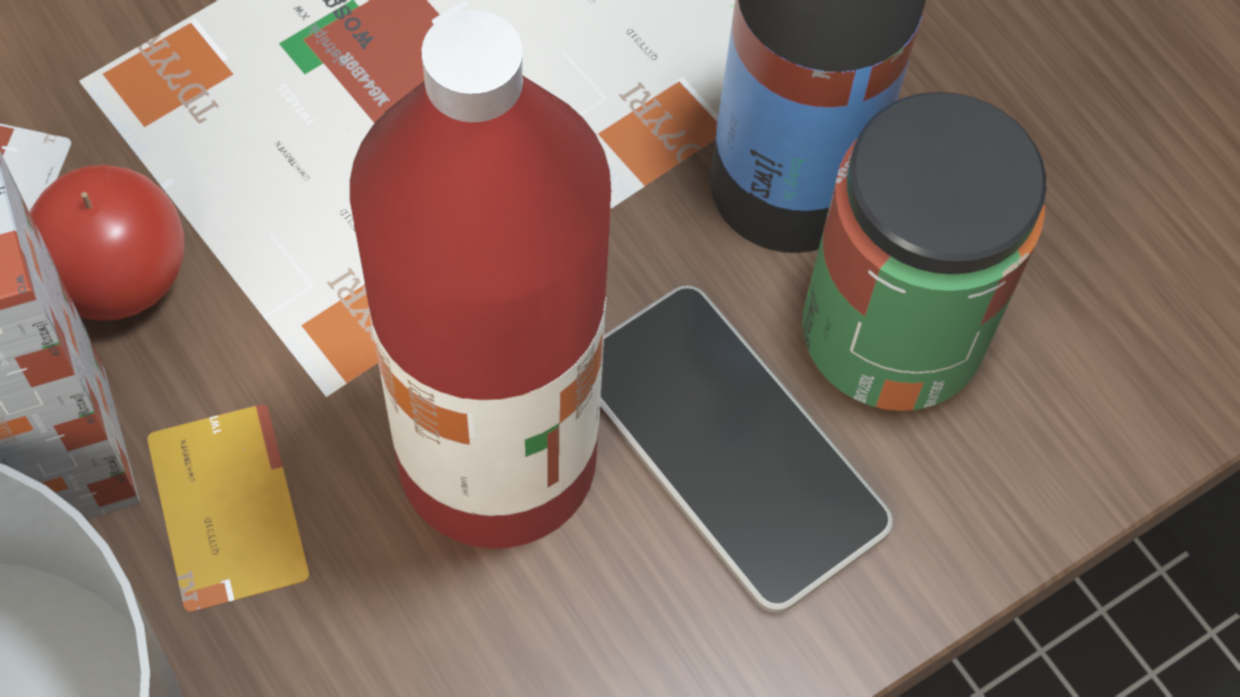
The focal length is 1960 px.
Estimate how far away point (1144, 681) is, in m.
1.460
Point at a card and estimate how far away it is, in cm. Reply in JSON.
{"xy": [227, 508], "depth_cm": 85.1}
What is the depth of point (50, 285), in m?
0.747
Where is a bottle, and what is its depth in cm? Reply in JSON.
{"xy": [486, 287], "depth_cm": 63.6}
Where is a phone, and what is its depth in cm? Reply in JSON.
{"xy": [736, 450], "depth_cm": 86.3}
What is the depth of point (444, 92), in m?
0.585
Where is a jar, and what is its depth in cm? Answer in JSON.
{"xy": [922, 249], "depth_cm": 75.7}
